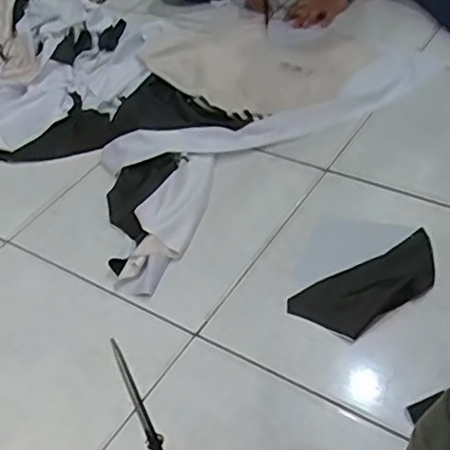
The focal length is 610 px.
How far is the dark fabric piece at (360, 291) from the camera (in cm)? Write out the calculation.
Edge pixels: (287, 312), (430, 238)
Actual span ≈ 22.5 cm
Apparent span = √((430 − 287)² + (312 − 238)²) = 161 px
Depth = focal length × actual span / apparent span = 610 × 22.5 / 161 = 85.2 cm
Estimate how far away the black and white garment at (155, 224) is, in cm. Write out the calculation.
Edge pixels: (150, 158), (150, 296)
Actual span ≈ 22.8 cm
Apparent span = 296 − 158 = 138 px
Depth = focal length × actual span / apparent span = 610 × 22.8 / 138 = 100.8 cm
